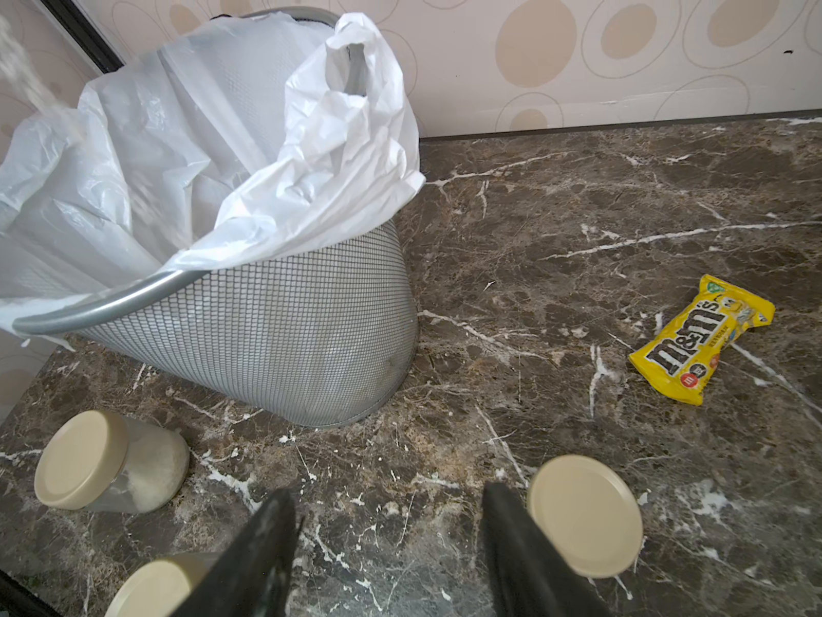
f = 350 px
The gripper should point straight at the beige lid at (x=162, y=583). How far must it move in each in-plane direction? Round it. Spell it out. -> Left: seventeen centimetres, down: nineteen centimetres.
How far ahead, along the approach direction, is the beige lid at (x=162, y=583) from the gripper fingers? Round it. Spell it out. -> Eight centimetres.
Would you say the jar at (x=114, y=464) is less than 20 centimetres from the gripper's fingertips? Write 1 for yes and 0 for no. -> 0
